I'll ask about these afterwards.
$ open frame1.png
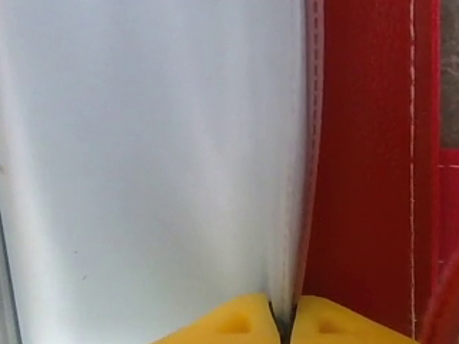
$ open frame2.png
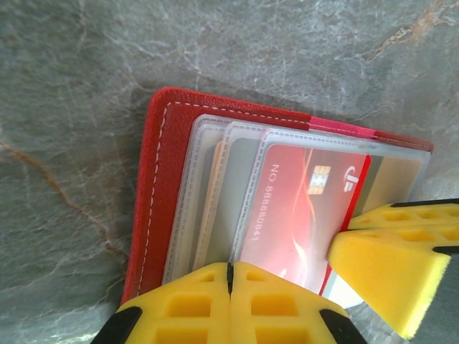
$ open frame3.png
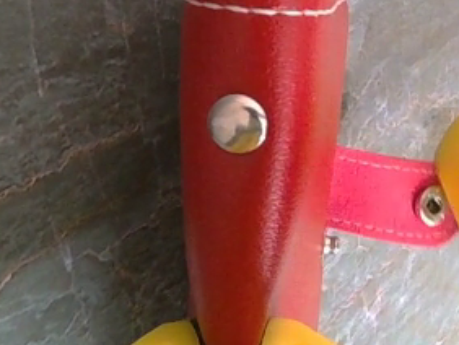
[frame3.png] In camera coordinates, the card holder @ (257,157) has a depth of eight centimetres.
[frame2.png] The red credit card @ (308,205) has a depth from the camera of ten centimetres.
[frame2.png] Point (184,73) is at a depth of seven centimetres.
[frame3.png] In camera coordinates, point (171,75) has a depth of twelve centimetres.
